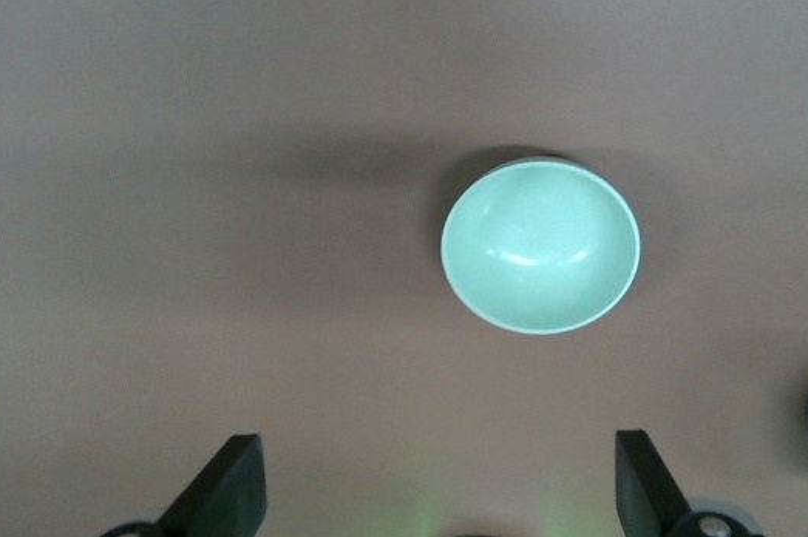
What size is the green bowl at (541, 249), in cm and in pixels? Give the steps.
Physical size ≈ 13.3 cm
Edges: (475, 312), (605, 182)
Apparent size = √((605 - 475)² + (312 - 182)²) = 184 px
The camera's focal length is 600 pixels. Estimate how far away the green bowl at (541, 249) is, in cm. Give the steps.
Distance from the camera = focal length × physical size / apparent size = 600 × 13.3 / 184 = 43.4 cm
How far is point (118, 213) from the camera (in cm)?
48.5
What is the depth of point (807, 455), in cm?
54.6
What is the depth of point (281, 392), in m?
0.559
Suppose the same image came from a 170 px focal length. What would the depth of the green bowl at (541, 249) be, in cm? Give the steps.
Distance from the camera = focal length × physical size / apparent size = 170 × 13.3 / 184 = 12.3 cm
